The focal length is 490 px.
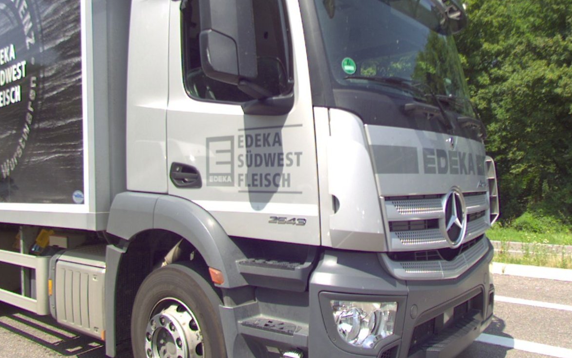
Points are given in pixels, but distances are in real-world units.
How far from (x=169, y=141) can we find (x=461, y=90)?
1.90m

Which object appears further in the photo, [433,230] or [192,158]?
[192,158]

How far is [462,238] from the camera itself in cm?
294

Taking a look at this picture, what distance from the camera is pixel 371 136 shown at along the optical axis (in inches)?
93.5

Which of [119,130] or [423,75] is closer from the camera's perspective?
[423,75]

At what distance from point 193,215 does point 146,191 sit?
2.00ft

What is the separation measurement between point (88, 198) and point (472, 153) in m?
2.65

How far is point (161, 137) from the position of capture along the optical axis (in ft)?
10.3

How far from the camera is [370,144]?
2.34m

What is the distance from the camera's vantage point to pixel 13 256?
5727mm

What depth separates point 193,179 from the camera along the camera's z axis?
2916 millimetres

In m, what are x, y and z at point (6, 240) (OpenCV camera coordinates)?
(-3.26, 0.70, 5.68)

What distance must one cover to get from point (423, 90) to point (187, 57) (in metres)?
1.46

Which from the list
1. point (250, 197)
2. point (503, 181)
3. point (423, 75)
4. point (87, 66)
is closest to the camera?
point (250, 197)

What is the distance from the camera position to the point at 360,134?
2343 millimetres

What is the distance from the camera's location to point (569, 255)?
8.08 meters

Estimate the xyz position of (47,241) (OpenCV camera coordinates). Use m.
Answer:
(-2.59, 0.66, 5.28)

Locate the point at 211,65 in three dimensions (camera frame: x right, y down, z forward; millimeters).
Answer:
(-503, -750, 3316)

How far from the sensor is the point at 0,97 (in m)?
4.43

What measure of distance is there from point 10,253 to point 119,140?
3.15 metres

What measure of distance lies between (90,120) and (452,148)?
2459mm

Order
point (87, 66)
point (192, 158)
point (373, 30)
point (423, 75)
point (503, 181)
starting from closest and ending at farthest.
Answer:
point (373, 30) < point (423, 75) < point (192, 158) < point (87, 66) < point (503, 181)

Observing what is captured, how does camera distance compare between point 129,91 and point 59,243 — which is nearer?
point 129,91
